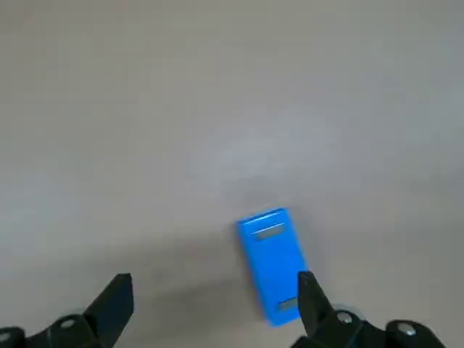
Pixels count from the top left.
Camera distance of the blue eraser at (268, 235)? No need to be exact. 11 inches
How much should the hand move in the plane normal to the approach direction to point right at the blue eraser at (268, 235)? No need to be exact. 2 inches right, then 1 inch down
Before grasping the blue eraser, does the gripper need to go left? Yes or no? no
